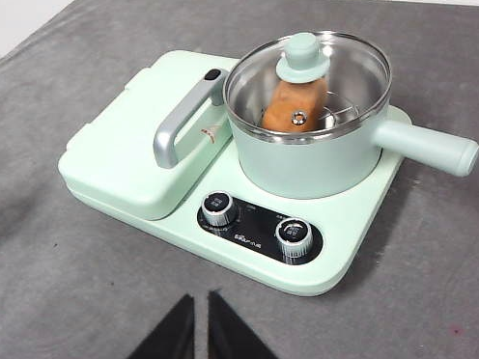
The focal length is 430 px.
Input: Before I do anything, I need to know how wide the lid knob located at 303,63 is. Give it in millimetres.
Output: 42
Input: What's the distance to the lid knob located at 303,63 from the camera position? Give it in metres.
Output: 0.398
